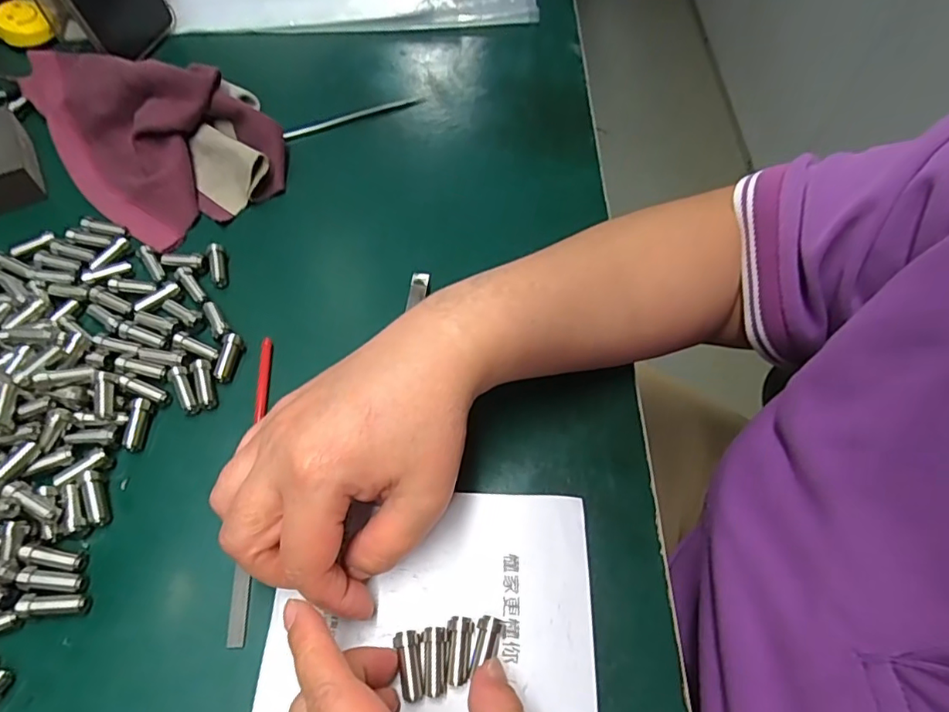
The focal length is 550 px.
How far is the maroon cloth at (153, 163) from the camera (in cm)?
36.6
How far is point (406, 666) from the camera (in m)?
0.224
